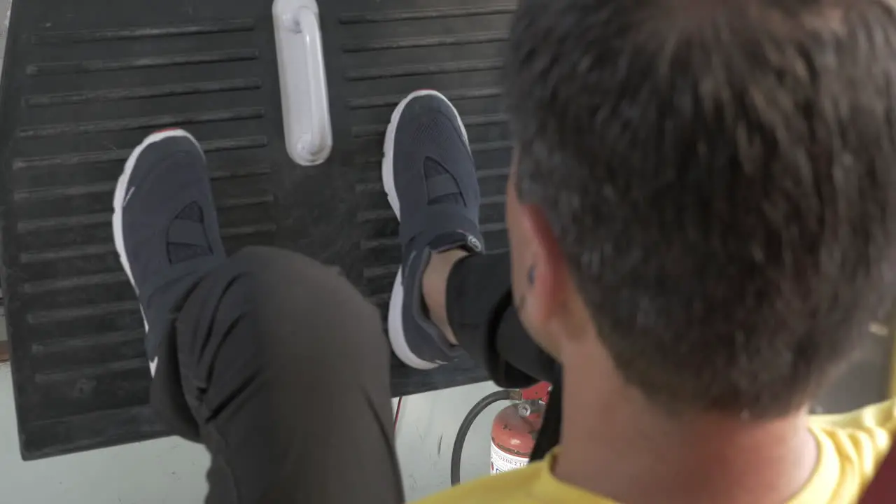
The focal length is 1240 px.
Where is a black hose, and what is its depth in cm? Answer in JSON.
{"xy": [470, 424], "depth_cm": 145.5}
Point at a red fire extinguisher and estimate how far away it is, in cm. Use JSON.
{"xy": [506, 428], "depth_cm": 141.0}
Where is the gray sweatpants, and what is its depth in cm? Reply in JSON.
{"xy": [310, 375], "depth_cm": 97.4}
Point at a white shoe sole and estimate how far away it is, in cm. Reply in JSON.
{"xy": [396, 208], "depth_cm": 132.3}
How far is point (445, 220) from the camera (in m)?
1.293
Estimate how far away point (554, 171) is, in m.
0.796
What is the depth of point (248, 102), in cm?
127.8
